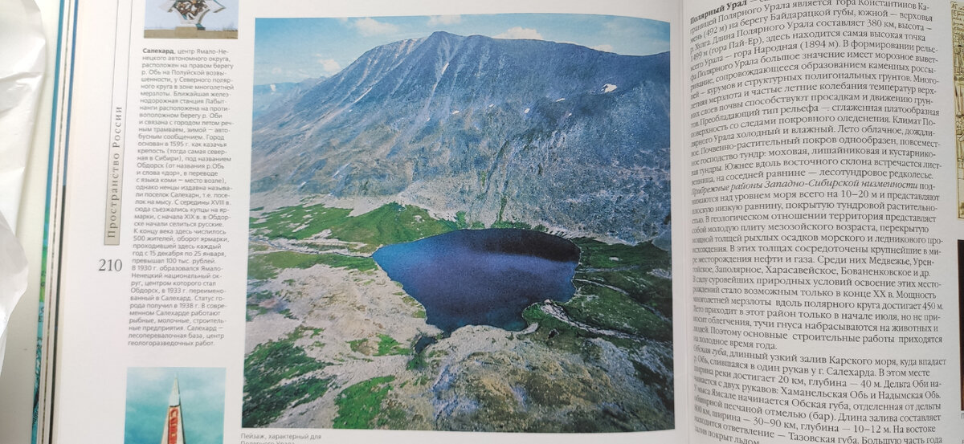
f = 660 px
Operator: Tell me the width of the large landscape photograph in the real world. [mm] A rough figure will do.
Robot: 138
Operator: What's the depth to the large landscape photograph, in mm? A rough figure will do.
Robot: 218
